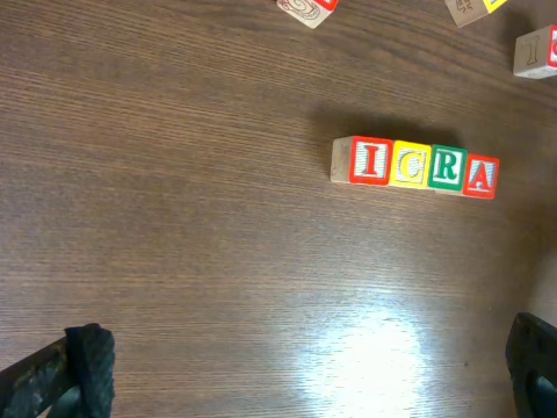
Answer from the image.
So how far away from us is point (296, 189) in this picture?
26.0 cm.
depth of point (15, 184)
21.6 cm.
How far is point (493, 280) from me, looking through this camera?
31.6 cm.
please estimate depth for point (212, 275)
25.1 cm.
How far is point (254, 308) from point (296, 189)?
8.7 cm.
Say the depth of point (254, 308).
26.1 cm.
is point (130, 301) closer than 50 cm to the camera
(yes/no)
Yes.
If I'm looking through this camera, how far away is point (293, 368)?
27.4 cm.
